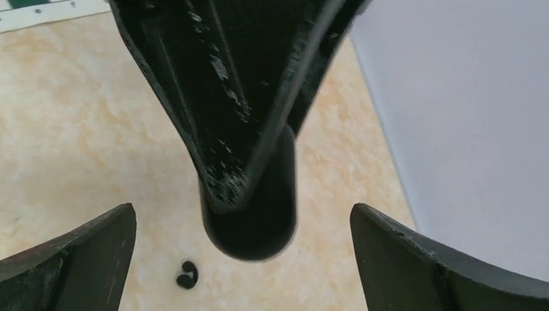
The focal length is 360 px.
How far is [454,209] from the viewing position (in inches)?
22.83

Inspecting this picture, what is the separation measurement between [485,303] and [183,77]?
0.096 m

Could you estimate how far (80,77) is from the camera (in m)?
0.354

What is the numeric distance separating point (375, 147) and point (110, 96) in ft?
1.338

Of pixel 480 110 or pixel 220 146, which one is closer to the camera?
pixel 220 146

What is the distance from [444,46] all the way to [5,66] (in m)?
0.560

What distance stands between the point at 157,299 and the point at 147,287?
0.050 ft

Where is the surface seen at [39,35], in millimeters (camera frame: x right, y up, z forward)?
(-230, 118, 342)

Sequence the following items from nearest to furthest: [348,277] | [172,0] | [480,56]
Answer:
[172,0]
[348,277]
[480,56]

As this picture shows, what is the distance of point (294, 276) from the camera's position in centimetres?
43.7

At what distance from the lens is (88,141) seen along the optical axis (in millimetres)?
342

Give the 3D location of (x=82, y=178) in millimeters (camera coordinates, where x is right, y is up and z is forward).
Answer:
(-180, -21, 329)

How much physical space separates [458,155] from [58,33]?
553 millimetres

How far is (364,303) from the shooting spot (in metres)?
0.489

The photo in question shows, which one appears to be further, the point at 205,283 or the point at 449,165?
the point at 449,165

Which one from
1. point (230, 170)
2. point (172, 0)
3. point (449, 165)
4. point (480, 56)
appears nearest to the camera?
point (172, 0)

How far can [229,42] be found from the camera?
106 millimetres

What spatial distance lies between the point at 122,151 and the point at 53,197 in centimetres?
7.7

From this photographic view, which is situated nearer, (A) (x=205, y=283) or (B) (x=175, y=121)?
(B) (x=175, y=121)

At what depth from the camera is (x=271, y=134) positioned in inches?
4.61

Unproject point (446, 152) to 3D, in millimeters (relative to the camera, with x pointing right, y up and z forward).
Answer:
(266, 4, 577)

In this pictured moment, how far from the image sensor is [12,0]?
335 millimetres

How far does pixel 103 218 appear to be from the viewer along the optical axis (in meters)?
0.119
